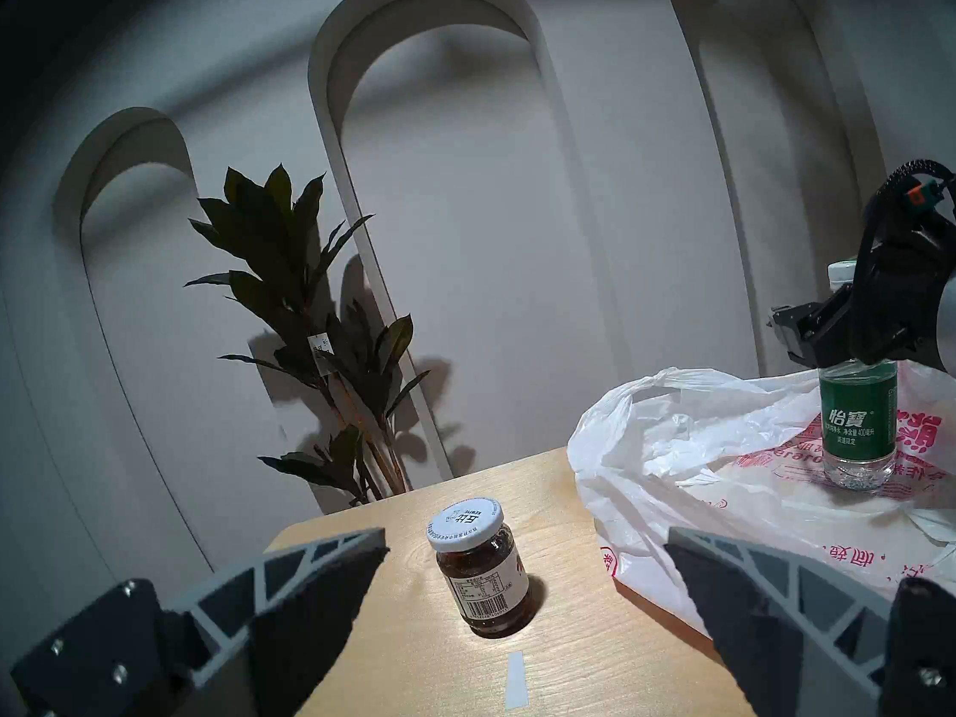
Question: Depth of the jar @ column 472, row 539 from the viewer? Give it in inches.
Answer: 10.7

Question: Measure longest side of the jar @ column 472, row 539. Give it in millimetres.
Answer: 102

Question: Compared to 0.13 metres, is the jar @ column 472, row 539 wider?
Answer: No.

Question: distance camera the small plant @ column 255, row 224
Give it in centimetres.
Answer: 100.4

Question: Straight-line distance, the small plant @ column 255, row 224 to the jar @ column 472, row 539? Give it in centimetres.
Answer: 118.1

